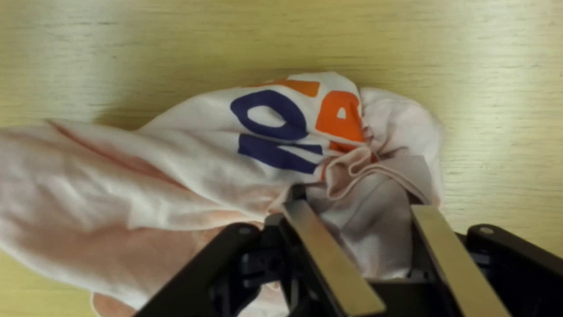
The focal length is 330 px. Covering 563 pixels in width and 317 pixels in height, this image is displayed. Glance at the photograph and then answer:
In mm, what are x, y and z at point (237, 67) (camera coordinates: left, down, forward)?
(25, -52, 186)

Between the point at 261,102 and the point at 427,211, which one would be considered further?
the point at 261,102

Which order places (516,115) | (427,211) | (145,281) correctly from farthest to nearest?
(516,115) → (145,281) → (427,211)

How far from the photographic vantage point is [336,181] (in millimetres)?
144

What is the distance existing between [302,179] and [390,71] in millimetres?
79

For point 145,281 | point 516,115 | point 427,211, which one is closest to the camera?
point 427,211

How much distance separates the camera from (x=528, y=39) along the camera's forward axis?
0.165 meters

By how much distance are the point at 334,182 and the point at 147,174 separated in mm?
94

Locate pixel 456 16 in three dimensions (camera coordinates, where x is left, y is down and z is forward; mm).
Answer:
(-89, -72, 166)

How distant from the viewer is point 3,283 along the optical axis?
0.263 m

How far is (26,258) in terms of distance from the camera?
0.497ft

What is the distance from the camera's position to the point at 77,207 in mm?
161

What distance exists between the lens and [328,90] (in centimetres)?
15.6

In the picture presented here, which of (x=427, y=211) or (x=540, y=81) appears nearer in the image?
(x=427, y=211)

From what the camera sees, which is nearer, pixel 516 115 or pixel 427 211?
pixel 427 211

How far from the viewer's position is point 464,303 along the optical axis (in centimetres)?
7.4

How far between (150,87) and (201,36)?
44 millimetres

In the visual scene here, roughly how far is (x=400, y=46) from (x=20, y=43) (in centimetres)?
22.0

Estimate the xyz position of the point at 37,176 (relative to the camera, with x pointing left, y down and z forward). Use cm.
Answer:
(11.5, 0.9, 15.5)

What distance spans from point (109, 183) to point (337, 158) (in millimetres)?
110

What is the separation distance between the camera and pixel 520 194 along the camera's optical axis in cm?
19.2

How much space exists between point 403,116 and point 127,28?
0.516ft

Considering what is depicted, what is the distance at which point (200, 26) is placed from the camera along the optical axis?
182 mm
